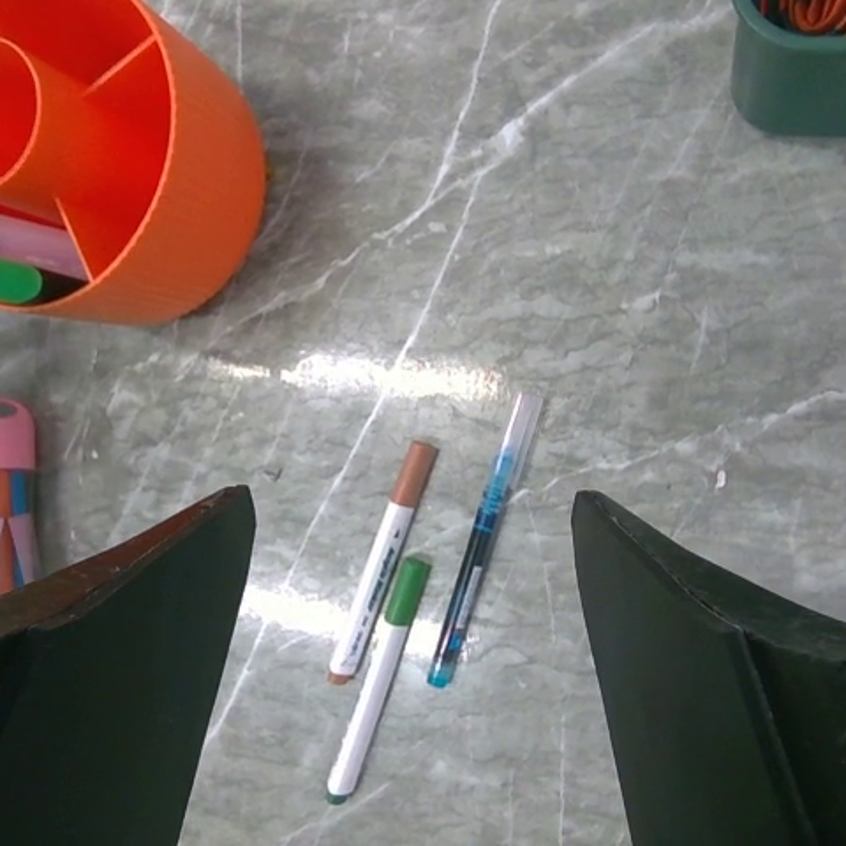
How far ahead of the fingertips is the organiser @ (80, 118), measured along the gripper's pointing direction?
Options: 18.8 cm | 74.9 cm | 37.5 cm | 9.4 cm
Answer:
18.8 cm
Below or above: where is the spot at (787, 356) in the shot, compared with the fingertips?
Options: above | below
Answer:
above
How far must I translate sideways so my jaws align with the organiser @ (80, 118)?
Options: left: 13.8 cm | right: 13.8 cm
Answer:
left: 13.8 cm
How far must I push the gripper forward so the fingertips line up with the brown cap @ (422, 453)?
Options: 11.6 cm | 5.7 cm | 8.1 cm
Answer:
11.6 cm
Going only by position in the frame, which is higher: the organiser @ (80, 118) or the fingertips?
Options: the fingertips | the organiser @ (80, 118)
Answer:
the organiser @ (80, 118)
